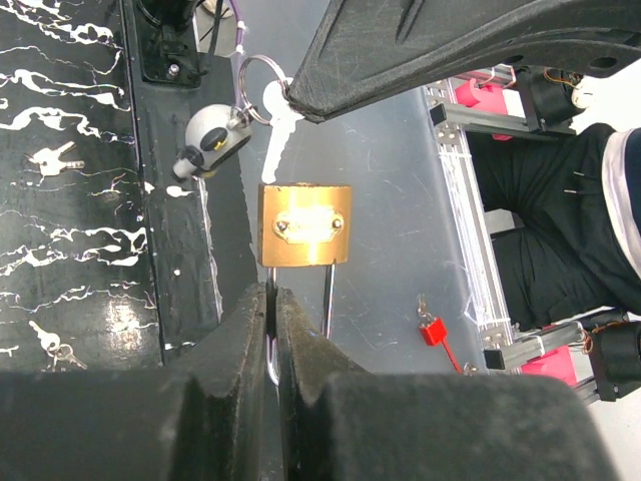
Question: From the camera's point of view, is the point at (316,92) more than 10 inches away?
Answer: No

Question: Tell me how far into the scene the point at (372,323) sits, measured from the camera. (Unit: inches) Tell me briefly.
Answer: Along the camera's viewing axis, the point at (372,323) is 23.4 inches out.

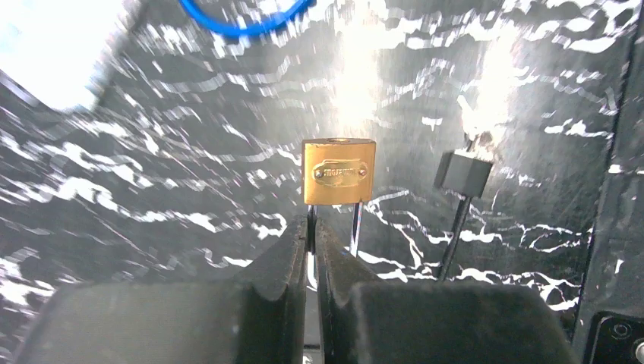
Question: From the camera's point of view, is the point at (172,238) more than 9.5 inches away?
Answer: Yes

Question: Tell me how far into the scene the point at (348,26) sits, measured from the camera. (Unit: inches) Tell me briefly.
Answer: Along the camera's viewing axis, the point at (348,26) is 10.0 inches out.

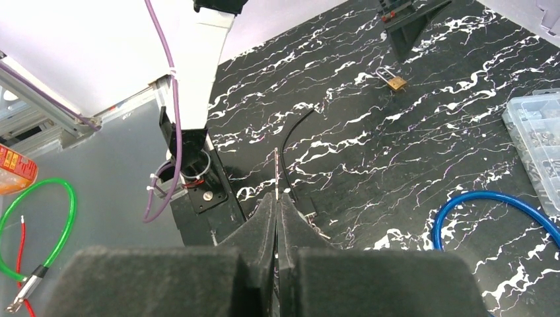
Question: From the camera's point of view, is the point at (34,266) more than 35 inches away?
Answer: No

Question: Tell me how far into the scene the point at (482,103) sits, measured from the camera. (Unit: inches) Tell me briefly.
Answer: Along the camera's viewing axis, the point at (482,103) is 21.2 inches out.

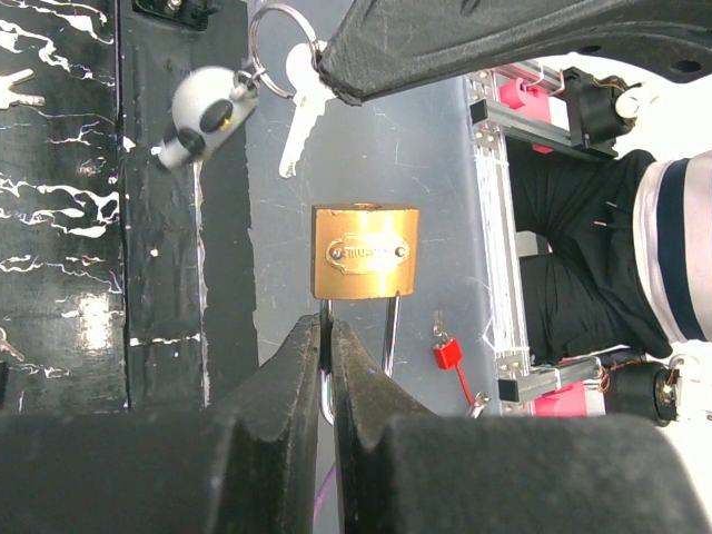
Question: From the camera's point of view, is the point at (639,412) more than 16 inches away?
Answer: Yes

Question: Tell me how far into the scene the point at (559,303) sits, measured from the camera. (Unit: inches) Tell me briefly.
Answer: Along the camera's viewing axis, the point at (559,303) is 37.1 inches out.

